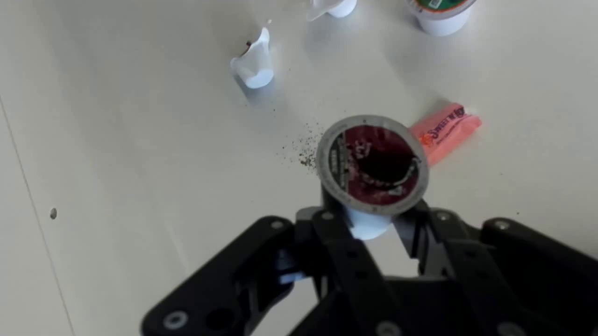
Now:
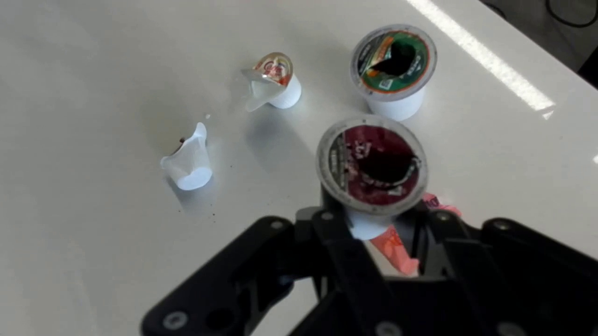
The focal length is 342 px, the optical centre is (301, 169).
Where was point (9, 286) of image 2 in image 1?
[117, 154]
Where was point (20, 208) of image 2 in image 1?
[116, 94]
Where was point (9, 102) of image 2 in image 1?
out of view
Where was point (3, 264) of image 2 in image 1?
[110, 138]
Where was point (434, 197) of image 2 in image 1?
[461, 107]
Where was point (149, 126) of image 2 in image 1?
[218, 27]
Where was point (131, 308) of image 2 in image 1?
[211, 177]
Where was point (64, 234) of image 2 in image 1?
[154, 118]
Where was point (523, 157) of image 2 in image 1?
[550, 77]
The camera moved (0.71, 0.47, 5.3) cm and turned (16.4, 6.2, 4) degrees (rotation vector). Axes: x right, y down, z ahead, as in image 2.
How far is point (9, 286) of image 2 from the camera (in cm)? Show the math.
Match in image 1: (117, 154)
Lens distortion: small
Corrected for the turn = (117, 154) rotated by (-16.4, -6.2, -4) degrees = (61, 272)
Shift in x = 61 - 9 = 52 px
Pixels from centre = 61 - 301 = -240 px
Depth = (focal length * move right - pixels from centre * move ahead) / shift = (342 * 0.71 - (-240) * 5.3) / 52 = (242.82 - (-1272)) / 52 = 1514.82 / 52 = 29.1 cm
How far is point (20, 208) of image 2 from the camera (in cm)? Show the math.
Match in image 1: (116, 94)
Lens distortion: small
Corrected for the turn = (116, 94) rotated by (-16.4, -6.2, -4) degrees = (67, 206)
Shift in x = 67 - 20 = 47 px
Pixels from centre = 67 - 301 = -234 px
Depth = (focal length * move right - pixels from centre * move ahead) / shift = (342 * 0.71 - (-234) * 5.3) / 47 = (242.82 - (-1240.2)) / 47 = 1483.02 / 47 = 31.6 cm
